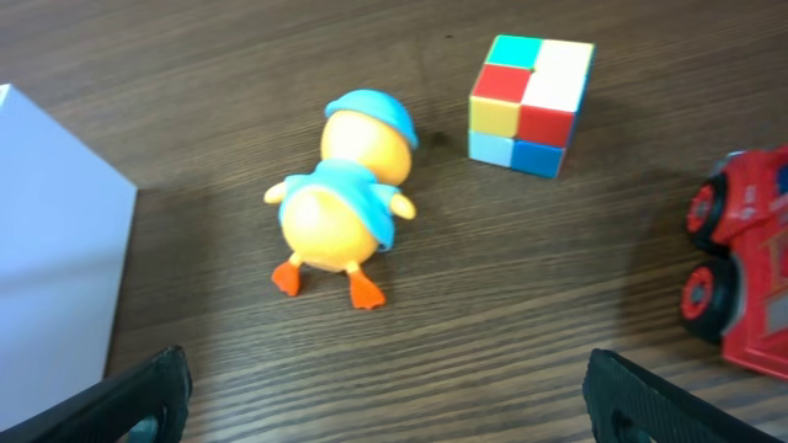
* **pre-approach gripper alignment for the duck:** left: 23 mm, up: 3 mm
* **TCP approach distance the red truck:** 49 mm
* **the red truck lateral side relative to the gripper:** right
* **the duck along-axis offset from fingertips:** 96 mm
